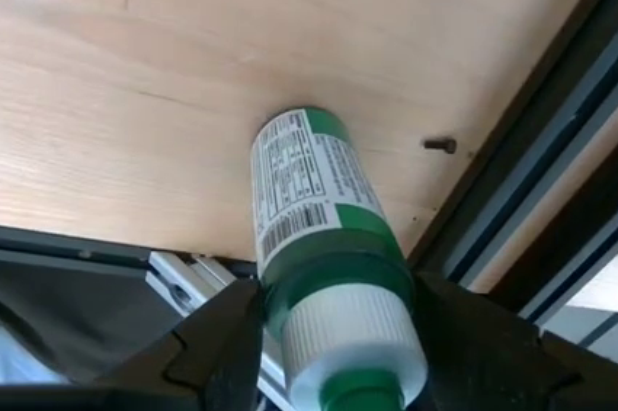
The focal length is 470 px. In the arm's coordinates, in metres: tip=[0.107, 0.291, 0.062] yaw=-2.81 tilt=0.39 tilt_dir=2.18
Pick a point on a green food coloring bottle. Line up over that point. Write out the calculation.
Green food coloring bottle: pixel (320, 235)
Spot straight below the gripper: (305, 140)
Gap right in the picture ≈ -0.004 m
Gap up in the picture ≈ 0.015 m, after correcting for the viewing angle (in raw pixels, the point is below the landing spot)
Picture right, in the arm's axes = (cos(yaw), sin(yaw)) = (cos(-2.81), sin(-2.81)) = (-0.946, -0.326)
Picture up, in the arm's axes = (-sin(yaw), cos(yaw)) = (0.326, -0.946)
Move = gap right · picture right + gap up · picture up = -0.004 · (-0.946, -0.326) + 0.015 · (0.326, -0.946) = (0.009, -0.013) m
Goal = tip + move = (0.107, 0.291) + (0.009, -0.013) = (0.116, 0.278) m
Distance to move = √(0.009² + (-0.013)²) = 0.016 m
Lined up before the move (within 0.02 m)? 0.016 < 0.02, so yes
